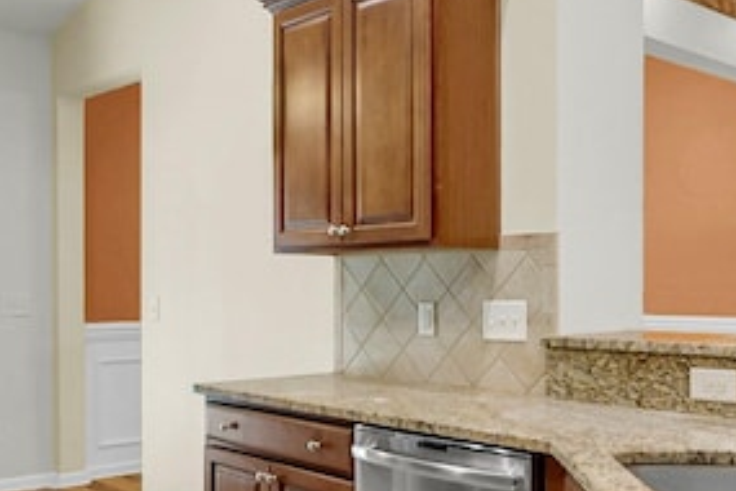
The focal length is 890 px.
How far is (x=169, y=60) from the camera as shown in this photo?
4.67 meters

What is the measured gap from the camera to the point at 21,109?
18.2ft

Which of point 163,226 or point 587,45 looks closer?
point 587,45

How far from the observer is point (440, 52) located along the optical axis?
9.27 ft

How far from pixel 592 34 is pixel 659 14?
1.17 meters

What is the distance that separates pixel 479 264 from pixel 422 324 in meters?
0.35

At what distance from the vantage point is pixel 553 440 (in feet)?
6.97

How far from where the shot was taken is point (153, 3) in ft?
15.7

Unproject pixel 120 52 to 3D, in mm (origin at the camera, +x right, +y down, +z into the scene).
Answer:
(-1422, -1097, 5066)

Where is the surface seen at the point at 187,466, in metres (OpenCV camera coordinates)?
(-0.93, 1.14, 4.51)

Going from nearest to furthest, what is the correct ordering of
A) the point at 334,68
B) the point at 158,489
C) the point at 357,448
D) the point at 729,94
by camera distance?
the point at 357,448 → the point at 334,68 → the point at 158,489 → the point at 729,94

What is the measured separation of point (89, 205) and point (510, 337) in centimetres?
383

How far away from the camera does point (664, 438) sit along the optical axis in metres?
2.13

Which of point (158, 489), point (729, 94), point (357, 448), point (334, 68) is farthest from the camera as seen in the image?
point (729, 94)

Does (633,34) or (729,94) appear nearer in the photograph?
(633,34)

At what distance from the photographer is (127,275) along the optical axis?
6116 millimetres

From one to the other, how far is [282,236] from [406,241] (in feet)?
2.19

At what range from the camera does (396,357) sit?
3.40 m

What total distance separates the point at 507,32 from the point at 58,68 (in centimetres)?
362

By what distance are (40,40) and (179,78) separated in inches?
63.7

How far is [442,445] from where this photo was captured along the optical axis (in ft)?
7.74

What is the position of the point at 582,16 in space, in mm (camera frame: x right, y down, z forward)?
(704, -751, 2962)
